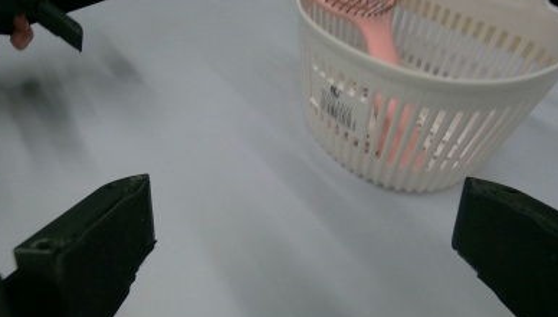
**Question:** Could you estimate how far the spot at pixel [554, 188] is from the camera? Give it in cm. Roughly is fine. Answer in JSON.
**Answer:** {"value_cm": 22}

**Question:** What's the camera depth reading for the spot at pixel [414, 301]? Give it in cm. Roughly is fine. Answer in JSON.
**Answer:** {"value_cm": 18}

**Question:** Depth estimate for the spot at pixel [347, 258], please. Give it in cm. Roughly is fine. Answer in JSON.
**Answer:** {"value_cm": 20}

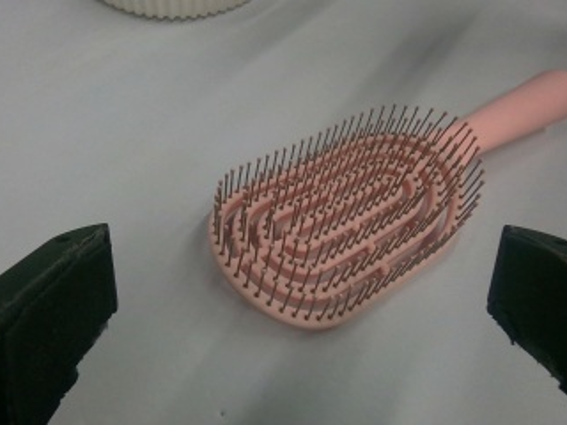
**Question:** Could you estimate how far the spot at pixel [6, 248] is from the camera? Give it in cm. Roughly is fine. Answer in JSON.
**Answer:** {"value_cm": 15}

**Question:** What's the camera depth reading for the spot at pixel [151, 367]? Give it in cm. Roughly is fine. Answer in JSON.
**Answer:** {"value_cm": 13}

**Question:** Depth estimate for the pink hairbrush at [349, 216], please. Give it in cm. Roughly is fine. Answer in JSON.
**Answer:** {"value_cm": 17}

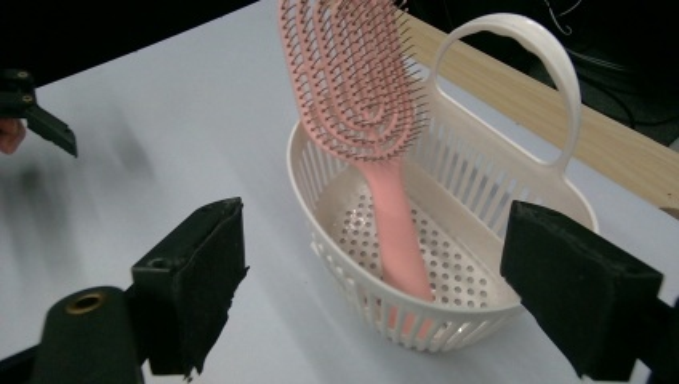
**Question:** Could you estimate how far the white basket at [474, 290] is from the camera? Give it in cm. Roughly is fine. Answer in JSON.
**Answer:** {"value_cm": 24}

**Question:** What's the camera depth reading for the pink hairbrush at [364, 120]? Give it in cm. Roughly is fine. Answer in JSON.
**Answer:** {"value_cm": 20}

**Question:** Depth estimate for the spot at pixel [279, 116], please. Give it in cm. Roughly is fine. Answer in JSON.
**Answer:** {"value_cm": 36}

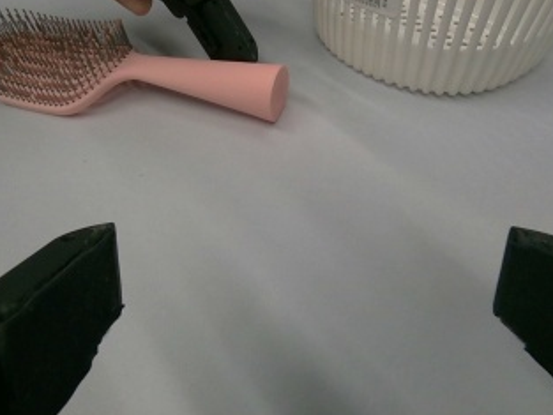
**Question:** Could you estimate how far the hairbrush at [52, 62] is from the camera? Give it in cm. Roughly is fine. Answer in JSON.
**Answer:** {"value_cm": 25}

**Question:** What's the camera depth reading for the spot at pixel [179, 315]? Give it in cm. Roughly is fine. Answer in JSON.
**Answer:** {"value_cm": 16}

**Question:** Depth estimate for the spot at pixel [227, 142], please. Give it in cm. Roughly is fine. Answer in JSON.
**Answer:** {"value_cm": 22}

